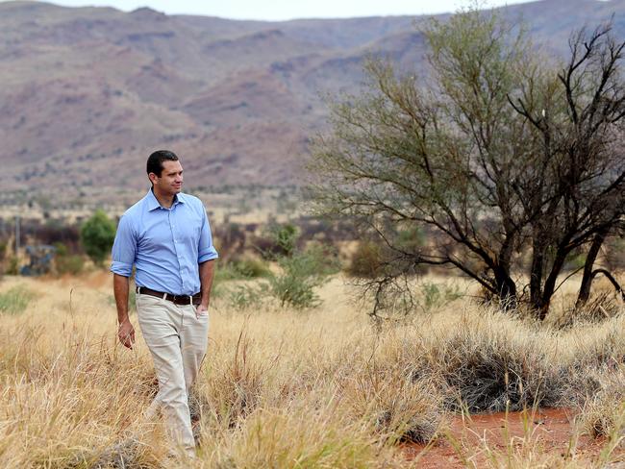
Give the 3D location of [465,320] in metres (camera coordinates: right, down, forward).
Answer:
(1.52, 0.85, 8.74)

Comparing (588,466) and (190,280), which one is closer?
(588,466)

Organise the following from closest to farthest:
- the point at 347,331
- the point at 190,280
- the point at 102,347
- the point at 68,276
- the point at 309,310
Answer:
the point at 190,280 → the point at 102,347 → the point at 347,331 → the point at 309,310 → the point at 68,276

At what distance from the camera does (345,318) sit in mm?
15008

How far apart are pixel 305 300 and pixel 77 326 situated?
31.8 ft

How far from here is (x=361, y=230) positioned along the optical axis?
547 inches

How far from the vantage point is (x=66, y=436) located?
5520mm

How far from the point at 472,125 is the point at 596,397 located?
718 centimetres

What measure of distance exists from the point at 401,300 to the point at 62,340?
7.32 meters

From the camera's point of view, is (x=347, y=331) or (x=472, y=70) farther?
(x=472, y=70)

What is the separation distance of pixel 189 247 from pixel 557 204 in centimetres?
726

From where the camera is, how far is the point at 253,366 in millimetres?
7477

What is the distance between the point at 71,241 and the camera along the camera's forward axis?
155ft

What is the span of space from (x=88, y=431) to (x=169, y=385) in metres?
0.61

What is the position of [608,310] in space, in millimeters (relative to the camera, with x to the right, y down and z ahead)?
(4117, 1064, 12289)

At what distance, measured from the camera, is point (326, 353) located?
27.1ft

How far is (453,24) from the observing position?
1412 centimetres

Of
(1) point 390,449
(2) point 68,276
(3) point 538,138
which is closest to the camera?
(1) point 390,449

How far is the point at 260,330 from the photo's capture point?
34.6 feet

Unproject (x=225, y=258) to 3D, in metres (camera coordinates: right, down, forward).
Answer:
(-3.40, 0.92, 34.44)

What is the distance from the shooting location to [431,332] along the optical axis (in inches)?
345

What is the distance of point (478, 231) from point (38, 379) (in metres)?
8.49

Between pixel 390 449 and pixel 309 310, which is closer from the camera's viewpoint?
pixel 390 449
